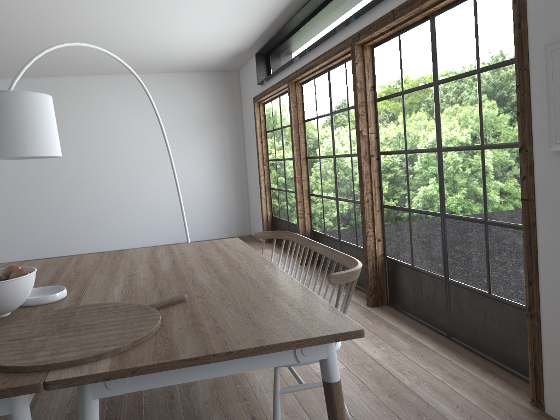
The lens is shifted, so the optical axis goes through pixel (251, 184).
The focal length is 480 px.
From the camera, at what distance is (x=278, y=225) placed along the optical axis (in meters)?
7.17

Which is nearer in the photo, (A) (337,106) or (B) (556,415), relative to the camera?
(B) (556,415)

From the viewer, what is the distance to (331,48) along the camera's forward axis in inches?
172

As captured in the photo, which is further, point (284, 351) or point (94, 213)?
point (94, 213)

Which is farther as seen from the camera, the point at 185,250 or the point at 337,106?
the point at 337,106

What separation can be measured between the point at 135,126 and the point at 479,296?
6196mm

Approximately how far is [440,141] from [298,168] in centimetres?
265

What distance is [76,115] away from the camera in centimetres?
770

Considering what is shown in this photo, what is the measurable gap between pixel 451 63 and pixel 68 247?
21.5 ft

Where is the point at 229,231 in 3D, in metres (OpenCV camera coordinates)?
(-0.38, 0.81, 8.31)

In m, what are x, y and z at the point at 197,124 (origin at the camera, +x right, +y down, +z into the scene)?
(-0.93, -1.00, 8.13)

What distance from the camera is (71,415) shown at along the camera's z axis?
2610mm

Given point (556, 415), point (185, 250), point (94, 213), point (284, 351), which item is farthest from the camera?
point (94, 213)

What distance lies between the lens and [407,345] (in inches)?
126

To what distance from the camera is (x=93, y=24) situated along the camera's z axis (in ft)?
16.6

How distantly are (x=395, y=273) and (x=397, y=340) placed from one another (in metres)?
0.71

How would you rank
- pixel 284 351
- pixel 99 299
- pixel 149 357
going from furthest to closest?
pixel 99 299
pixel 284 351
pixel 149 357

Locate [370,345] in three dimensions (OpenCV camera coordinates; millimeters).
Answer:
(795, 1082, 3230)

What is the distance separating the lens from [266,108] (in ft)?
23.9

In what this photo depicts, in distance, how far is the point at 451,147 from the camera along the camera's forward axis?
3.04 m

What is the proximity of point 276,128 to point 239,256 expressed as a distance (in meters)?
4.21

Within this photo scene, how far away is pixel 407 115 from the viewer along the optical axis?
3513 millimetres

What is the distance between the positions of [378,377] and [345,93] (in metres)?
2.61
